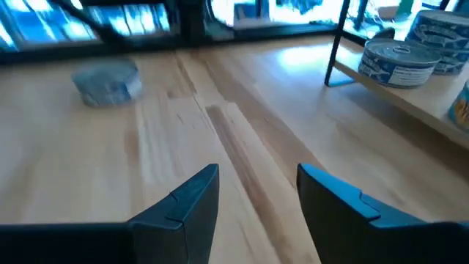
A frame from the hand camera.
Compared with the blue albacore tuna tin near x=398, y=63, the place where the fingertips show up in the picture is lower.
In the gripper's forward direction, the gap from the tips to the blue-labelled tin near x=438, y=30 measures 23 cm.
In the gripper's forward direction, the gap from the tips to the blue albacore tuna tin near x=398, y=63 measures 19 cm.
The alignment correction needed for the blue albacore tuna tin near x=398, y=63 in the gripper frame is 18 cm right and 3 cm up.
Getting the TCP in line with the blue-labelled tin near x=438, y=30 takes 24 cm right and 7 cm up.
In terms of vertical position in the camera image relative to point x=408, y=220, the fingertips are further up.
